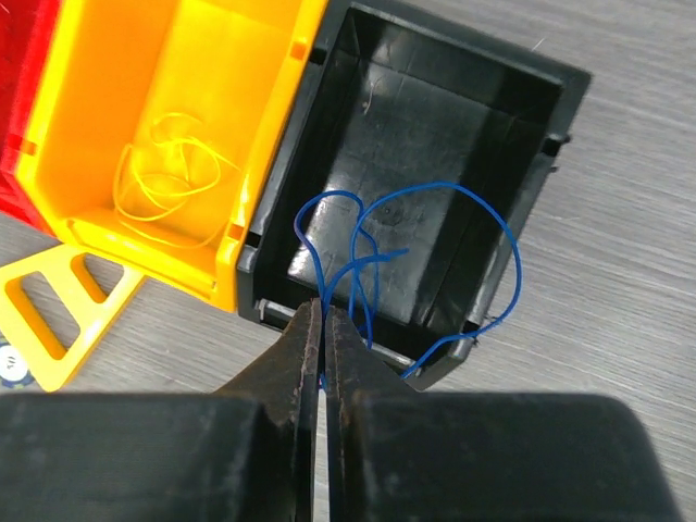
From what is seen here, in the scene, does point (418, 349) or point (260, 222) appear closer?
point (260, 222)

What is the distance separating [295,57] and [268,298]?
0.127 m

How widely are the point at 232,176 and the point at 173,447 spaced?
0.931 ft

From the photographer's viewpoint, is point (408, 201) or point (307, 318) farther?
point (408, 201)

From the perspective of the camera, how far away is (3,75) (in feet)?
0.997

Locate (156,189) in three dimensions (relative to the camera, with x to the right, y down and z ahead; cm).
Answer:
(-12.6, -4.7, 30.3)

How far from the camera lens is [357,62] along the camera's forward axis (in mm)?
274

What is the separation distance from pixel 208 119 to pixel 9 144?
110 millimetres

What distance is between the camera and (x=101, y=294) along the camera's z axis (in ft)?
1.042

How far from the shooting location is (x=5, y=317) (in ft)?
1.041

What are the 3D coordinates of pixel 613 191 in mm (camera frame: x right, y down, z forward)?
(158, -41, 283)

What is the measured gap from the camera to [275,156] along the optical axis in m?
0.221

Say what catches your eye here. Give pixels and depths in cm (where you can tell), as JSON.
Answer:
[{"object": "thin yellow cable", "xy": [168, 179]}, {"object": "thin blue wire cable", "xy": [355, 266]}, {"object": "black plastic bin", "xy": [564, 85], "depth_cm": 20.5}, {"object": "yellow plastic bin", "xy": [86, 99], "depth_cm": 24.4}]

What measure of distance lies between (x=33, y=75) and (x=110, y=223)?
8.8 cm

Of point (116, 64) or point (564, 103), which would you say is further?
point (116, 64)

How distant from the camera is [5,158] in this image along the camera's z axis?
0.232 meters

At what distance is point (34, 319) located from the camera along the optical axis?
0.324 meters

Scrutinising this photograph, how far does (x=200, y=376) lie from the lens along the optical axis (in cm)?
32.6
